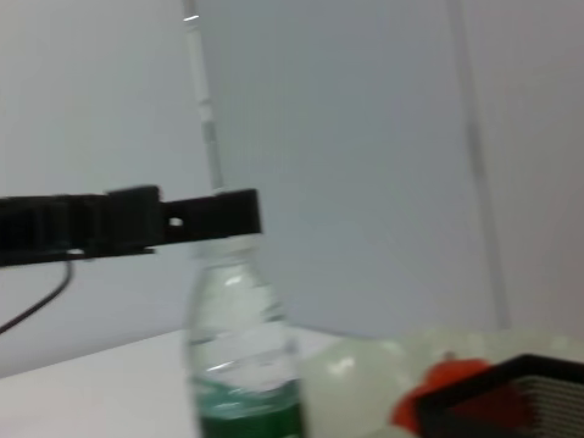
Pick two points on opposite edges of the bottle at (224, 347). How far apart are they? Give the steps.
True span ≈ 5.4 cm
Opposite edges: (188, 352), (292, 339)
Apparent span = √((292 - 188)² + (352 - 339)²) = 105 px
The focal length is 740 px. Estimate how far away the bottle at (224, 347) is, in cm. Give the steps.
Distance from the camera = focal length × true span / apparent span = 740 × 5.4 / 105 = 38.1 cm
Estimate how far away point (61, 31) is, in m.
0.871
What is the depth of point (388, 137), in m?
0.708
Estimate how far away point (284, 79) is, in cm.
82.4
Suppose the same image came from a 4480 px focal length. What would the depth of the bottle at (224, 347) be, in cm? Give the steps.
Distance from the camera = focal length × true span / apparent span = 4480 × 5.4 / 105 = 230.4 cm
